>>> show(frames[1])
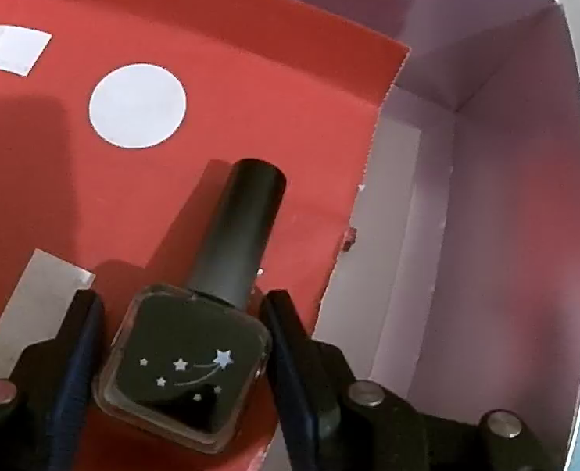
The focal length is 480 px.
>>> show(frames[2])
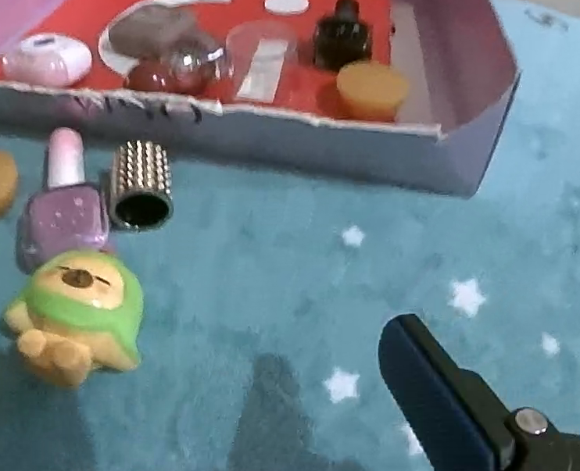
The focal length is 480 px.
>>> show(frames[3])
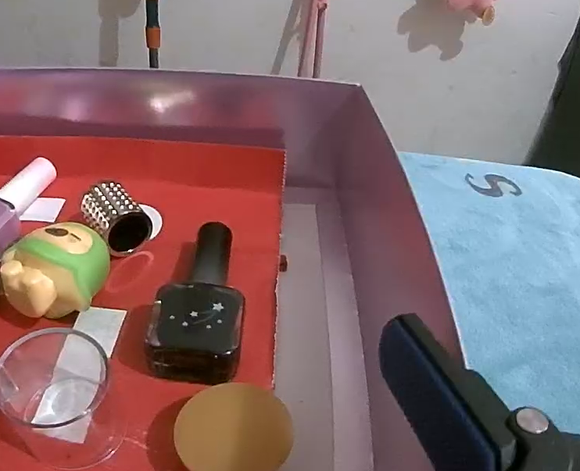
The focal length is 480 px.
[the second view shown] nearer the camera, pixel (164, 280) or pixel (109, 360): Pixel (109, 360).
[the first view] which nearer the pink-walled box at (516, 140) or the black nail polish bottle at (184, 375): The black nail polish bottle.
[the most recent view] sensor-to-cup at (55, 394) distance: 15.8 cm.
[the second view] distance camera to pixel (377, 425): 15.0 cm.
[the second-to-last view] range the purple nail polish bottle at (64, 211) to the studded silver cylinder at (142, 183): 3.3 cm.
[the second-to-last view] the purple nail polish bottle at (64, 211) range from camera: 17.0 cm.
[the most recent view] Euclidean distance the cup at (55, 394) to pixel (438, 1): 120.7 cm.
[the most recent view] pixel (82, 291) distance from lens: 17.2 cm.
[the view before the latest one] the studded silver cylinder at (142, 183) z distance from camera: 17.7 cm.
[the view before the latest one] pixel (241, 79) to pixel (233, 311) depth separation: 8.8 cm.
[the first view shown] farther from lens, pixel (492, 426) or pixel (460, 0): Pixel (460, 0).
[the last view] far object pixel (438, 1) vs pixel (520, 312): Pixel (438, 1).
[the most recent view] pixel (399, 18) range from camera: 109.5 cm.
